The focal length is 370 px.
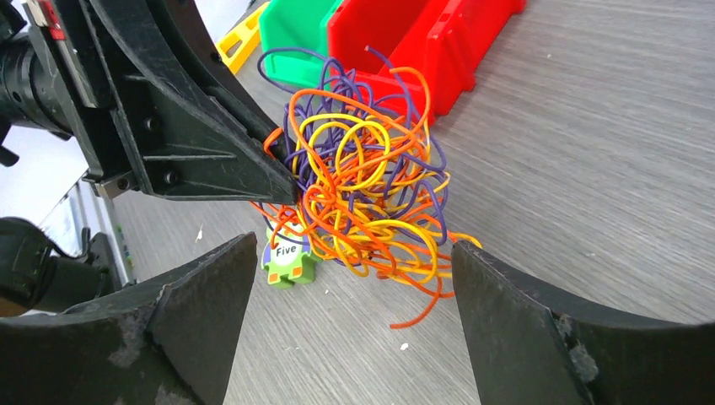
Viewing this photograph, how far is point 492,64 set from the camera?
1.040 ft

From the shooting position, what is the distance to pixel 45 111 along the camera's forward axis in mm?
191

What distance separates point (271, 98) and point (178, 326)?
1.377 ft

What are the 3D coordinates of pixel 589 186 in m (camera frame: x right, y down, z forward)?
(0.150, -0.012, 0.236)

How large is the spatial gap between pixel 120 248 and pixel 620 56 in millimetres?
586

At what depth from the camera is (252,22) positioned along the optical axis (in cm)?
56.1

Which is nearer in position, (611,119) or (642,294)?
(642,294)

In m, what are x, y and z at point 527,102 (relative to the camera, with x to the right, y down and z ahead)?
(0.132, -0.079, 0.285)

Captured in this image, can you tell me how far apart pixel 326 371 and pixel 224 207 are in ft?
0.751

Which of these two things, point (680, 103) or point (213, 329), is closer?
point (213, 329)

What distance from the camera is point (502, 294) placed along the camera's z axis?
9.6 centimetres

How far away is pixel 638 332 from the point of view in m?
0.050

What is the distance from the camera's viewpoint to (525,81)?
0.963ft

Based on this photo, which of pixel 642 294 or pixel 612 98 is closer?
pixel 642 294

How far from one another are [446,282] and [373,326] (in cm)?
6.3

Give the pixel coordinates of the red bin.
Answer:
[422,43]

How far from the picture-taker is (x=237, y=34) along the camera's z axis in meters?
0.565

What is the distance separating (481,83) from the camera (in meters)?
0.314
